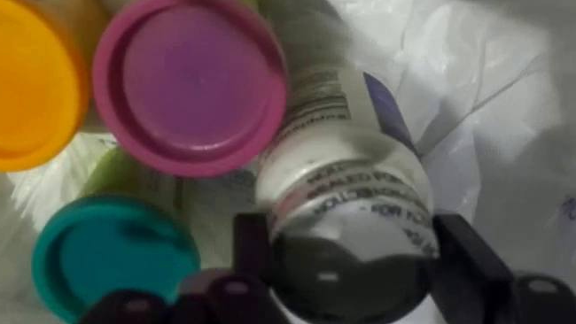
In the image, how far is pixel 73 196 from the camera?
238mm

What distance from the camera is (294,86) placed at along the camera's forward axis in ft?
0.627

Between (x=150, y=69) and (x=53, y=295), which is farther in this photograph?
(x=53, y=295)

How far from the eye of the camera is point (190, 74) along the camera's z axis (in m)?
0.165

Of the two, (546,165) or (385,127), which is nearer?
(385,127)

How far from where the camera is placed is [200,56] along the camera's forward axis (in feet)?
0.534

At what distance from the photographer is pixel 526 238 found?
0.653 feet

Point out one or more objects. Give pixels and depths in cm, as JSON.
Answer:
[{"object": "dark cap", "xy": [350, 289], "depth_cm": 15.4}]

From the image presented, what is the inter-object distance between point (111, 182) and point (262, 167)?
0.053 m

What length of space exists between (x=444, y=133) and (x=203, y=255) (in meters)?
0.097

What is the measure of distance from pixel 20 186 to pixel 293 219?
13.6 cm

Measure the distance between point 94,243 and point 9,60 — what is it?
5.7cm

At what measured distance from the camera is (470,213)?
0.669 feet

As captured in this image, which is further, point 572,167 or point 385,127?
point 572,167

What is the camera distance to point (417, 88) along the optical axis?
213 mm

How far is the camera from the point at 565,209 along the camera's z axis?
18.8 centimetres

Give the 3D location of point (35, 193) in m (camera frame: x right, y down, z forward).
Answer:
(-0.095, 0.012, 0.238)

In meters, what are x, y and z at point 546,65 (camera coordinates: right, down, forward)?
(0.076, -0.028, 0.199)
